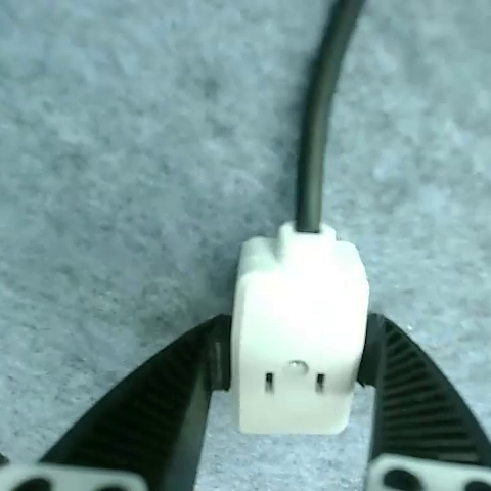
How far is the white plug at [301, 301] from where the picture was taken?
Approximately 9.7cm.

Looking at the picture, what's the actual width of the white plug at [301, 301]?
2.9cm, roughly.

